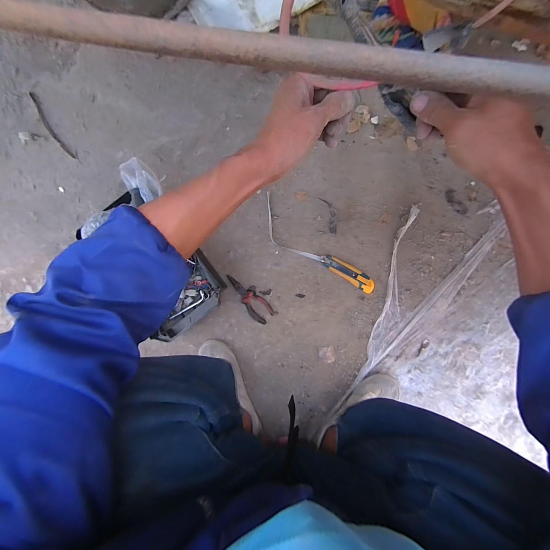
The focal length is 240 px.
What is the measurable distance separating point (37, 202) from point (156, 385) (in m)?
0.758

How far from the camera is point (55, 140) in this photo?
0.687 meters

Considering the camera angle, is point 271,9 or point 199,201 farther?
point 271,9

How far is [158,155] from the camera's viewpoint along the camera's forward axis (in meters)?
0.666

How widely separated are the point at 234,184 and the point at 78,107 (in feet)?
2.501

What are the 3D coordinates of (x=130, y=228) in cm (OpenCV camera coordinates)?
(-13.6, -4.4, 22.5)

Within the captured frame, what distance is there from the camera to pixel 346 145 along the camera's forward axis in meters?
0.653

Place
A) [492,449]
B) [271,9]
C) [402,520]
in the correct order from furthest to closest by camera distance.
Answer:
[271,9] → [492,449] → [402,520]

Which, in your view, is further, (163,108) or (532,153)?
(163,108)

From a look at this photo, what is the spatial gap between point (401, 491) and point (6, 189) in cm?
111.8

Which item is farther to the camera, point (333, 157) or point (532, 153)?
point (333, 157)

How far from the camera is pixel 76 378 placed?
0.177m

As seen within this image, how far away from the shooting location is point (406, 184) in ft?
2.165

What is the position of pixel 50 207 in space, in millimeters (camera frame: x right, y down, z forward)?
(-630, -189, 674)

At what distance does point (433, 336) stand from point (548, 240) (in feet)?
1.608

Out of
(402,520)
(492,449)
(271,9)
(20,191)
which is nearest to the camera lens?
(402,520)

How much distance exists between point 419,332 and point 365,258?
24.0 cm

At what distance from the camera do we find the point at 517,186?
0.227 m

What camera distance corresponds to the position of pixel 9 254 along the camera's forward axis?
67.1 centimetres

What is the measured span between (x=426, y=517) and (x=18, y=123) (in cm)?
121.6

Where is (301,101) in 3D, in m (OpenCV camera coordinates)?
(0.028, -0.184, 0.255)

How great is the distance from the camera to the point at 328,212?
651mm

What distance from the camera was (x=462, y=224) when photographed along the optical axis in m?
0.649
